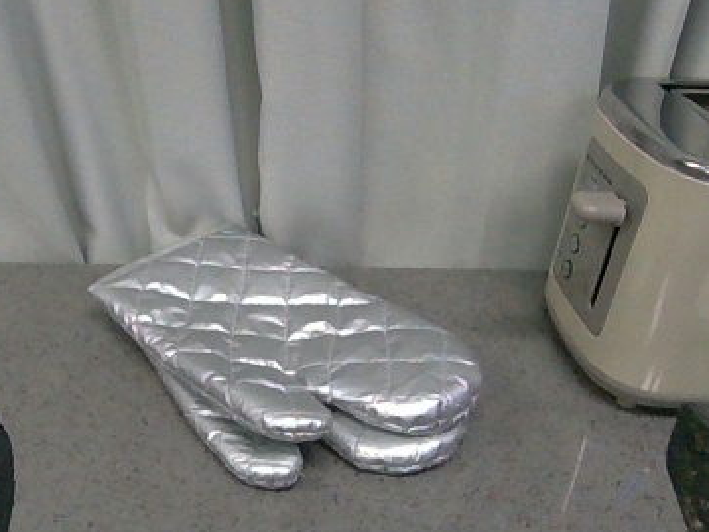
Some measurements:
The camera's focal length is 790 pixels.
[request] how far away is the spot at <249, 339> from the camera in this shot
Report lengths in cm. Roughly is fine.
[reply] It's 54 cm away.
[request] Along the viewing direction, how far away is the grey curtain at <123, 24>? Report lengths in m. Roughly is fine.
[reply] It's about 0.56 m away.
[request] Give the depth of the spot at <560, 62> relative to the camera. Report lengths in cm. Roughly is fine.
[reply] 62 cm, roughly.
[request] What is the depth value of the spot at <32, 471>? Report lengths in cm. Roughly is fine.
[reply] Approximately 45 cm.
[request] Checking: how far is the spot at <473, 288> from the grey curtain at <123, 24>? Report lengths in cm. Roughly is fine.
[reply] Looks like 36 cm.
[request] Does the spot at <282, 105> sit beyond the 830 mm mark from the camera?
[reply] No.
